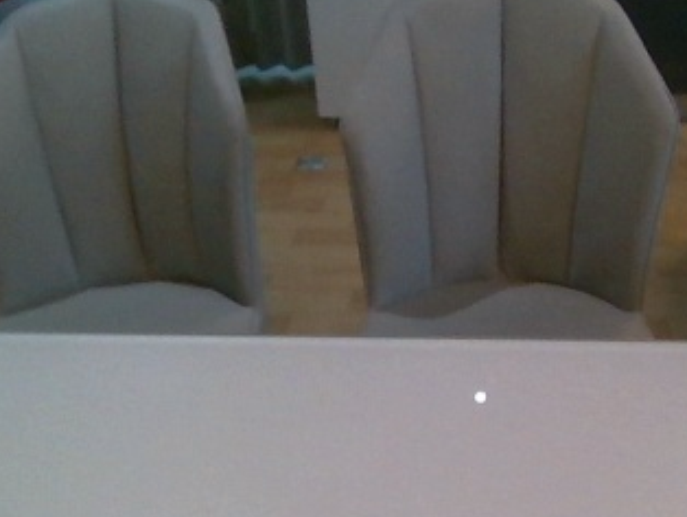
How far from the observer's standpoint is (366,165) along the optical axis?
48.67 inches

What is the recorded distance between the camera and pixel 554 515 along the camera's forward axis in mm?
580

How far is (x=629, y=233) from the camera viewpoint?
1.230m

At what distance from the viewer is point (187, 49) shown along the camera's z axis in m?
1.289

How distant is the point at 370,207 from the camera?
4.170 feet

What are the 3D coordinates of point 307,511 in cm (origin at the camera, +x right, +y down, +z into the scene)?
(-2.6, 17.8, 60.6)

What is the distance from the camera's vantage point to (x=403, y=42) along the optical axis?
4.059ft

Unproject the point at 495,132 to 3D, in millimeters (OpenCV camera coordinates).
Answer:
(224, -182, 1290)

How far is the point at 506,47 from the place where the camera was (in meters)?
1.243

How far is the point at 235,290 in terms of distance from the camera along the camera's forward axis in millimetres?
1431

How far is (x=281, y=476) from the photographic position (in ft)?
2.113

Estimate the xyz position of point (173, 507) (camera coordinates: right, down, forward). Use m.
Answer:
(-0.121, 0.178, 0.623)
